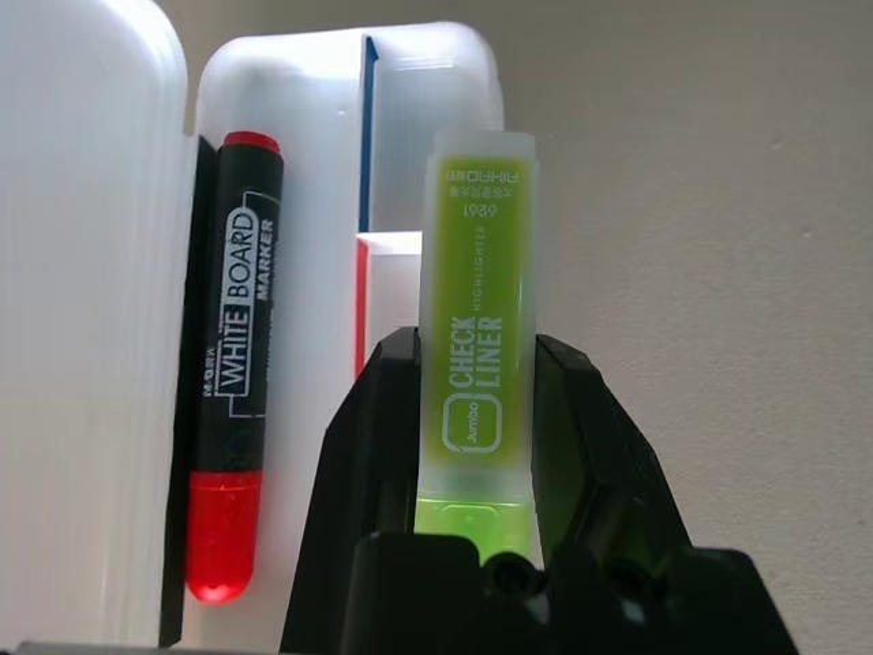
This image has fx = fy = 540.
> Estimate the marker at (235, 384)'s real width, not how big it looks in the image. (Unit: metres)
Width-wise, the marker at (235, 384) comes in at 0.016 metres.
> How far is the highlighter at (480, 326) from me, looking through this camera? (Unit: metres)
The depth of the highlighter at (480, 326) is 0.106 metres.
